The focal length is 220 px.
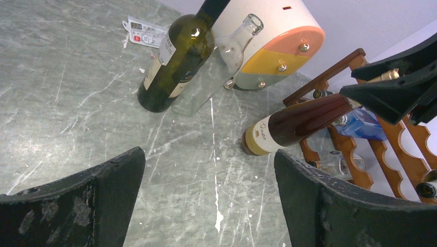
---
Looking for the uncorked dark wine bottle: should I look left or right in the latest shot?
Right.
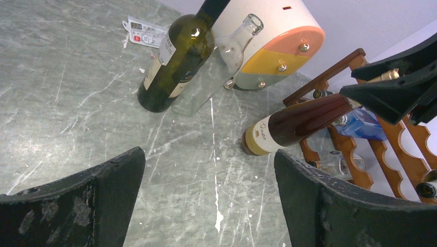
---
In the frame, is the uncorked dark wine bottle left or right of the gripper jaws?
Right.
